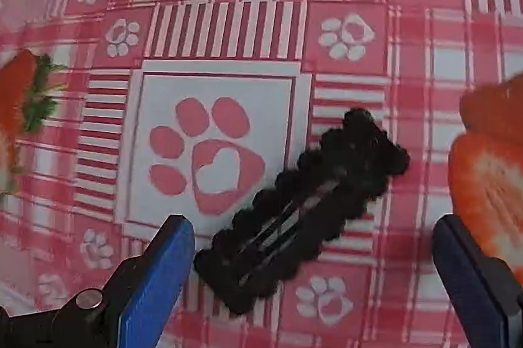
Operator: what depth is the black scalloped hair clip at x=304, y=214 at
A rough figure will do.
Robot: approximately 12 centimetres
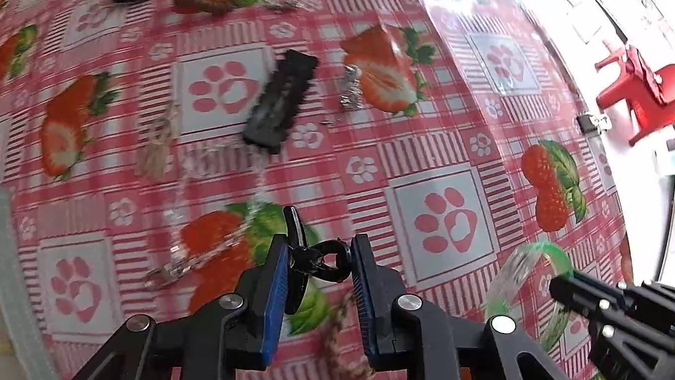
Operator: what depth is the strawberry tablecloth at x=443, y=141 at
A rough figure will do.
Robot: approximately 21 centimetres
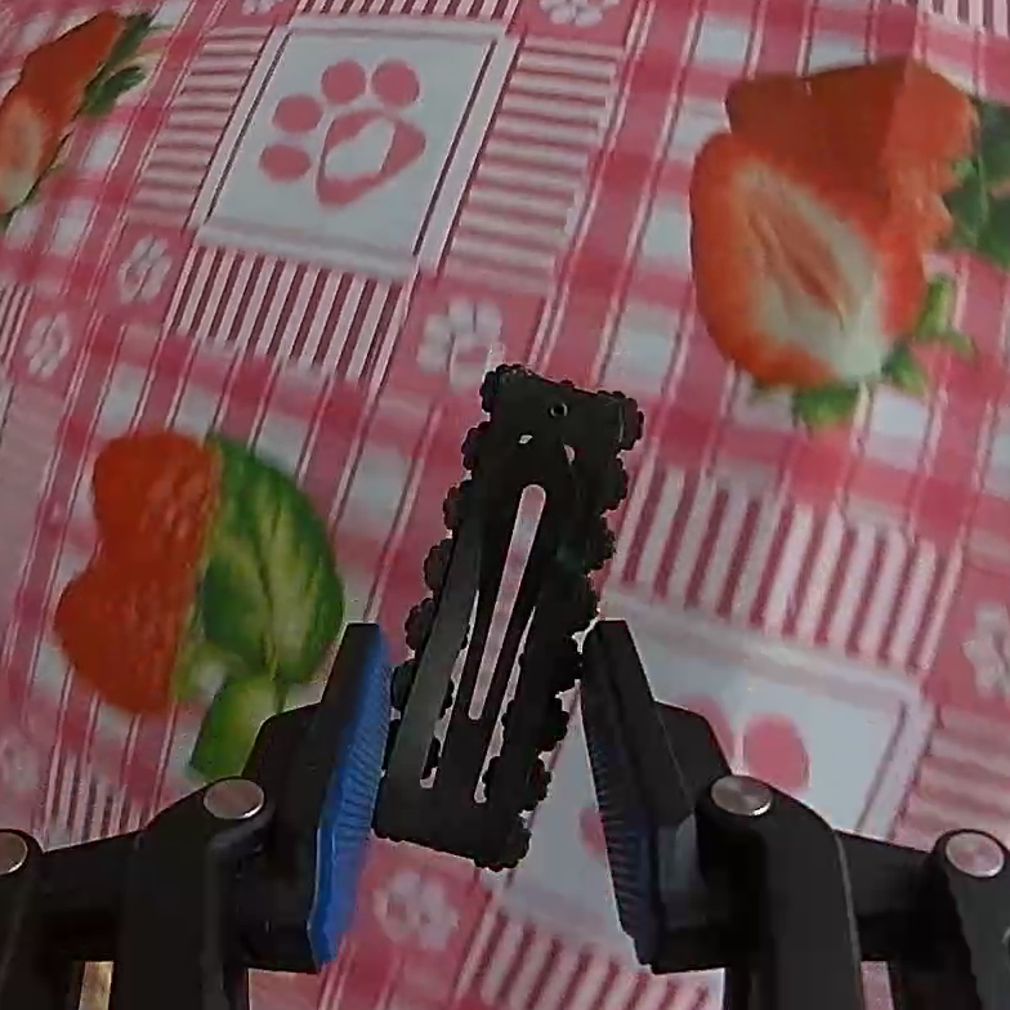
Operator: what depth is the black beaded hair clip at x=510, y=602 at
A rough figure will do.
Robot: approximately 12 centimetres
